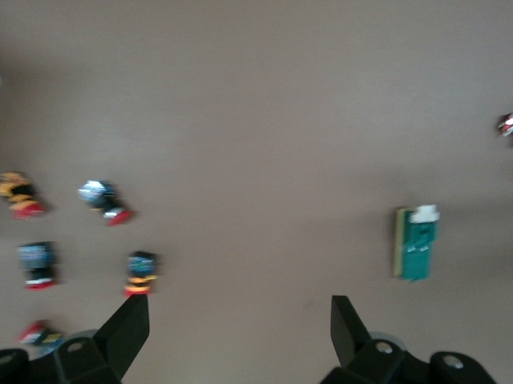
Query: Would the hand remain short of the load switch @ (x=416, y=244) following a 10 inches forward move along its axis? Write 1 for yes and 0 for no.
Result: 1
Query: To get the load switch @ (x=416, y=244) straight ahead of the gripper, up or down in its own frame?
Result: down
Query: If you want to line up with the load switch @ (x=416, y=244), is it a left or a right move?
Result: right
